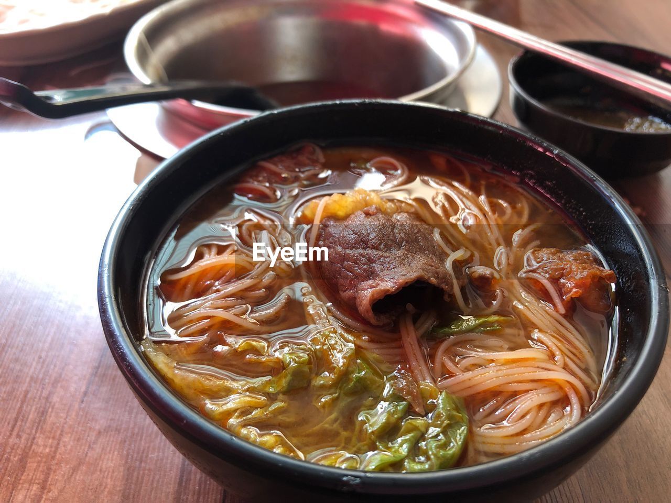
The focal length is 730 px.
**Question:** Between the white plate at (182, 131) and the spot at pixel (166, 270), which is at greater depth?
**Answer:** white plate at (182, 131)

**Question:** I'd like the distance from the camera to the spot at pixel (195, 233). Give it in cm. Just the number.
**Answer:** 27.0

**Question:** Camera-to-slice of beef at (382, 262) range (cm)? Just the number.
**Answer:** 24.9

